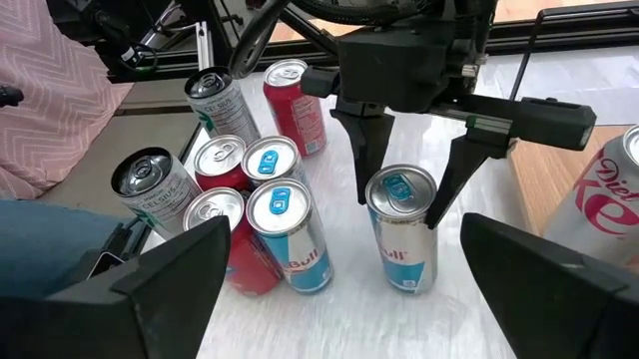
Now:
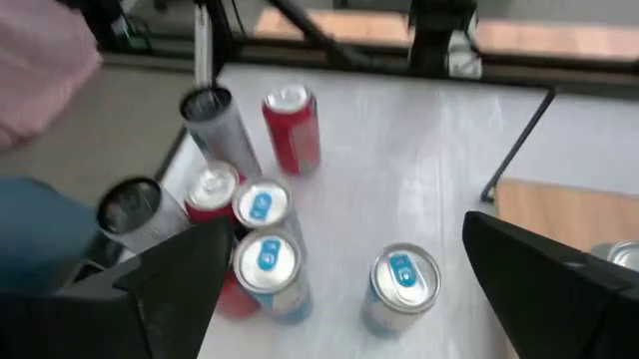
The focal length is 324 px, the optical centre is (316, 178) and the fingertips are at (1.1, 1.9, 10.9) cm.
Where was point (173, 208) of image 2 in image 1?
[183, 176]
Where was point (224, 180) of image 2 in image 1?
[231, 150]
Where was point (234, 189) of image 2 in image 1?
[241, 157]
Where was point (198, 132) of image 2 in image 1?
[202, 108]
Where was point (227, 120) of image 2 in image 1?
[229, 96]
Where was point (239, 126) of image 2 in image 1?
[242, 103]
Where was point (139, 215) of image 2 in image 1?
[151, 179]
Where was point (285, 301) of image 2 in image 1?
[301, 250]
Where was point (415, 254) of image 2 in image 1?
[408, 171]
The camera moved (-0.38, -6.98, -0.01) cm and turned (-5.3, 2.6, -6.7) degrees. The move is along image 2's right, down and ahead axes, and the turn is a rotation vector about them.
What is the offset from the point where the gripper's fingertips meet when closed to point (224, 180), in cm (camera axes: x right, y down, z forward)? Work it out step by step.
In image 1: (231, 150)
Lens distortion: small
With the camera's turn undone = (231, 150) rotated by (5.3, -2.6, 6.7) degrees = (220, 108)
Disparity in y = 108 − 180 = -72 px
Pixels from centre = 108 − 178 = -70 px
Depth = (focal length × move down − pixels from centre × move ahead) / disparity = (324 × (-6.98) − (-70) × (-0.01)) / (-72) = (-2261.52 − 0.7) / (-72) = -2262.22 / (-72) = 31.4 cm
Right of the camera = (x − centre x) × depth / focal length = (224 − 316) × 31.4 / 324 = -8.9 cm
Down from the camera = (y − centre y) × depth / focal length = (180 − 178) × 31.4 / 324 = 0.2 cm
From the fingertips = (right, down, depth) − fingertips = (-8.9, 0.2, 31.4) − (1.1, 1.9, 10.9) = (-10.0, -1.7, 20.5) cm
Would the fingertips close on that exact spot? no
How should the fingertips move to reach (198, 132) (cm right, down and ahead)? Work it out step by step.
In image 1: (202, 108)
Lens distortion: small
With the camera's turn undone = (202, 108) rotated by (5.3, -2.6, 6.7) degrees = (193, 60)
Disparity in y = 60 − 132 = -72 px
Pixels from centre = 60 − 178 = -118 px
Depth = (focal length × move down − pixels from centre × move ahead) / disparity = (324 × (-6.98) − (-118) × (-0.01)) / (-72) = (-2261.52 − 1.18) / (-72) = -2262.7 / (-72) = 31.4 cm
Right of the camera ≈ -11.5 cm
Down from the camera ≈ -4.6 cm
From the fingertips = (right, down, depth) − fingertips = (-11.5, -4.6, 31.4) − (1.1, 1.9, 10.9) = (-12.6, -6.5, 20.5) cm
Would the fingertips close on that exact spot? no
